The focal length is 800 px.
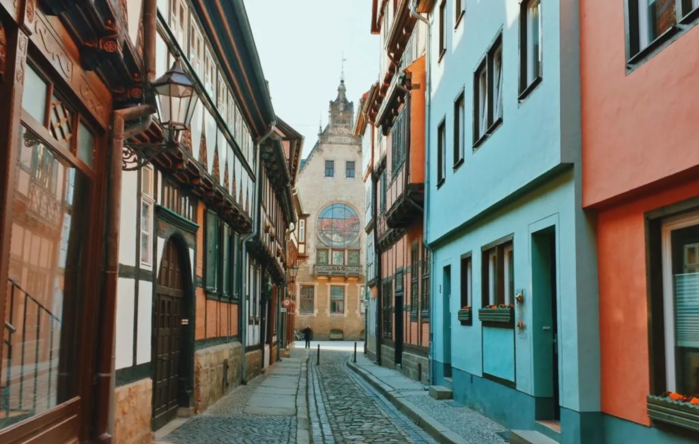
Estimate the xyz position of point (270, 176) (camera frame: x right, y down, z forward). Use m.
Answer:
(-2.62, -1.50, 26.67)

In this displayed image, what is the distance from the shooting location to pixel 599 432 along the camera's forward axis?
7.89 metres

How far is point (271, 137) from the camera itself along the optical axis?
848 inches

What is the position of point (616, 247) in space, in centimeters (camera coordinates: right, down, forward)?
(255, 24, 766)

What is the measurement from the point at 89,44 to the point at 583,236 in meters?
5.04

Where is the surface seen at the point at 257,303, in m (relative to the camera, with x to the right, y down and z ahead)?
(-2.60, 2.30, 22.78)

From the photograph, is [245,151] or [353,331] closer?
[245,151]

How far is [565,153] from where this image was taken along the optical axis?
329 inches

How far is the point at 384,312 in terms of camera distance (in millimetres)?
26594

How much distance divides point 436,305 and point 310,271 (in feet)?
144

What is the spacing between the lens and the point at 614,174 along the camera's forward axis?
7.40 m

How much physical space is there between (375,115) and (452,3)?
12416 mm

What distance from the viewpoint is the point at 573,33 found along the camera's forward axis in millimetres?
8562

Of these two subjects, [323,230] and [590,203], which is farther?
[323,230]

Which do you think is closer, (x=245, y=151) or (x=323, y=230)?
(x=245, y=151)

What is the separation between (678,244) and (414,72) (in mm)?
12799

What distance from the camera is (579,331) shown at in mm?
8047

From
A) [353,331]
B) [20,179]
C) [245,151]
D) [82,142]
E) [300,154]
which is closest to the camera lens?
[20,179]

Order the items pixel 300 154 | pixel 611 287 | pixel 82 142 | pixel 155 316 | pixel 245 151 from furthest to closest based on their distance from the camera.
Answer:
pixel 300 154, pixel 245 151, pixel 155 316, pixel 611 287, pixel 82 142

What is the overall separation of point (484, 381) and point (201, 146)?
5.66 metres

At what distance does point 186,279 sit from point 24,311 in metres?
6.96

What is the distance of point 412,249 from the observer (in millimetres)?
20891

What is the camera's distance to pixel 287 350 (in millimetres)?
35938
